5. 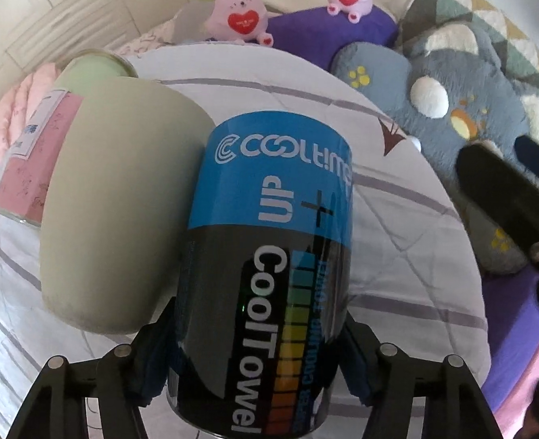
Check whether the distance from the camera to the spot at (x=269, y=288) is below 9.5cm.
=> Yes.
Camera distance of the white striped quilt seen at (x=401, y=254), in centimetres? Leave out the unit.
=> 12.4
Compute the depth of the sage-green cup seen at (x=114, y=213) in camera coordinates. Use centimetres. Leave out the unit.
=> 7.7
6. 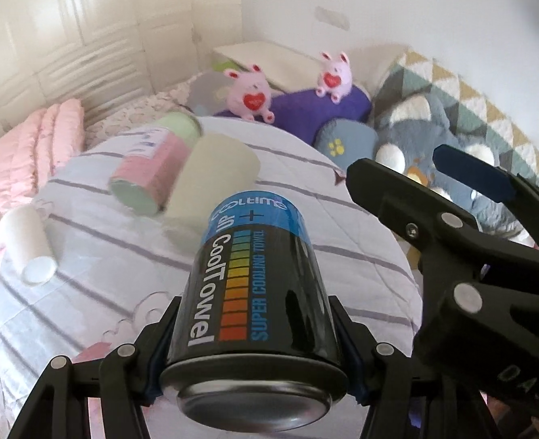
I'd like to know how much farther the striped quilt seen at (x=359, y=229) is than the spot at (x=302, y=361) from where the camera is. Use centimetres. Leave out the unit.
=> 20.9
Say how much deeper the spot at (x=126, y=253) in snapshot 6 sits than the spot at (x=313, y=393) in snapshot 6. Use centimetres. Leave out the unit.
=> 18.0
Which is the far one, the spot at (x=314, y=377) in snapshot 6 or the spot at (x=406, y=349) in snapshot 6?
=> spot at (x=406, y=349) in snapshot 6
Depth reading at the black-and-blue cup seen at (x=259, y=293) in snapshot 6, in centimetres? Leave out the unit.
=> 7.7
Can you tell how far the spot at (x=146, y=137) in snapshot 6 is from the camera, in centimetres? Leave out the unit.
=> 25.1
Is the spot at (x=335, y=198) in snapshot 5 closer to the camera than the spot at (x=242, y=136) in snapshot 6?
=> Yes.
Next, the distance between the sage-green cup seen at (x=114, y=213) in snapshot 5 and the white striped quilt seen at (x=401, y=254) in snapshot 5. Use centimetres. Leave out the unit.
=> 13.9
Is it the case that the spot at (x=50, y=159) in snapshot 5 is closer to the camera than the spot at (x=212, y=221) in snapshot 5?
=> No.
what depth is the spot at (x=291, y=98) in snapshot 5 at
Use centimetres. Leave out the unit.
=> 16.1
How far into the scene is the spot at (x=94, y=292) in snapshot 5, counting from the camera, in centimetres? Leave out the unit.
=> 7.1
